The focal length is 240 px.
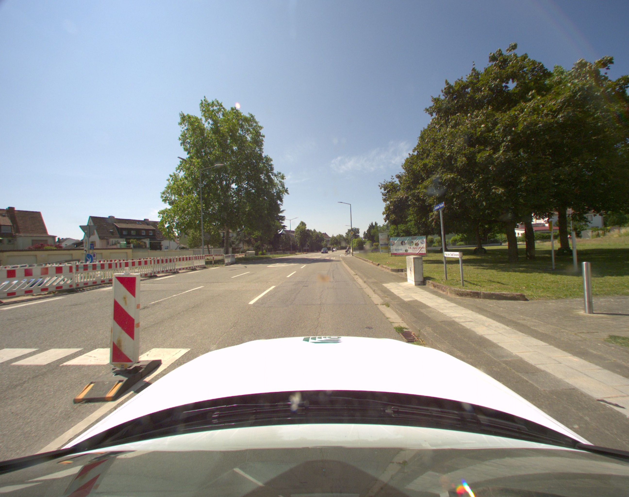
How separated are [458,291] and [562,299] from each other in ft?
6.50

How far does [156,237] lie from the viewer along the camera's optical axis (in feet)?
215

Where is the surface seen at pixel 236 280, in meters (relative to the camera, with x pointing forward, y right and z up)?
(11.51, -4.03, -1.61)

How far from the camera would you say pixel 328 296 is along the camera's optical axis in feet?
23.9

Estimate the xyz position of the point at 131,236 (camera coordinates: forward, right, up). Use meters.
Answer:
(60.23, -47.96, 2.67)

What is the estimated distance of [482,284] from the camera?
6.80 metres

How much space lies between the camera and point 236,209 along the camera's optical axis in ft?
101

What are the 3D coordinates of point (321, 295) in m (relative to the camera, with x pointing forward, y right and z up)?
(7.52, 0.09, -1.52)

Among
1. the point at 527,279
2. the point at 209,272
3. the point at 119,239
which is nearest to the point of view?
the point at 527,279

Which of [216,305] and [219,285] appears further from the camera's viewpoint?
[219,285]

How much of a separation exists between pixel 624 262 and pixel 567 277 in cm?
702

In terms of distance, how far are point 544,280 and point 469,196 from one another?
394 cm

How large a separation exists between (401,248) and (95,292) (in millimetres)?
22138

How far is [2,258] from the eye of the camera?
2802cm

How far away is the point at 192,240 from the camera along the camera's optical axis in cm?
4398

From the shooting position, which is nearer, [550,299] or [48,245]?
[550,299]

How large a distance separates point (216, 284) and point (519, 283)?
36.1 feet

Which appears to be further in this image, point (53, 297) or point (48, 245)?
point (48, 245)

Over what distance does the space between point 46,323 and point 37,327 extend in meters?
0.26

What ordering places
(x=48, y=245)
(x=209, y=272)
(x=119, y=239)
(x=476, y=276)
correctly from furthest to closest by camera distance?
(x=119, y=239) → (x=48, y=245) → (x=209, y=272) → (x=476, y=276)

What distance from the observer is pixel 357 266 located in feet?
57.9

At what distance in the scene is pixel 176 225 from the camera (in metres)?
29.6

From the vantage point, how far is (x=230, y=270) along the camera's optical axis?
17.0 metres
